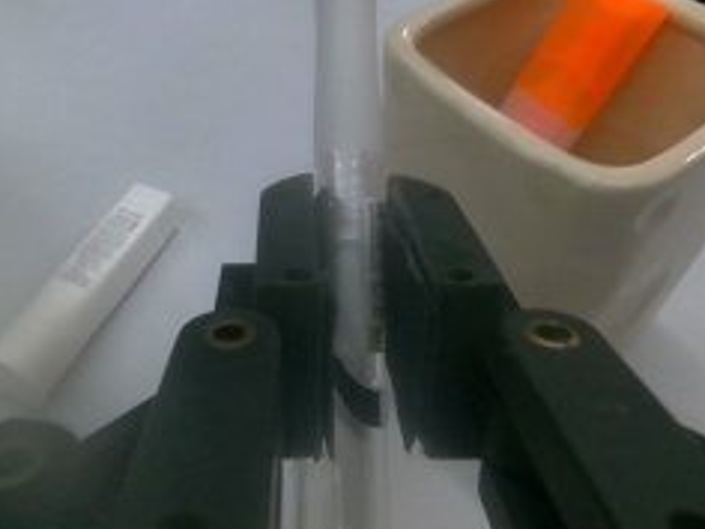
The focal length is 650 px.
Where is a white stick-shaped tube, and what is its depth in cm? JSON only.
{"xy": [43, 339], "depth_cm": 21.0}
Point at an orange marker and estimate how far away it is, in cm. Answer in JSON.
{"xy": [610, 19], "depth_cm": 17.6}
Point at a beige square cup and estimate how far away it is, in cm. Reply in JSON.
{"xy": [592, 216], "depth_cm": 13.5}
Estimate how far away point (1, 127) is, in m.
0.321
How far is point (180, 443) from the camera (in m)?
0.053
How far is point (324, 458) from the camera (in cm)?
8.4
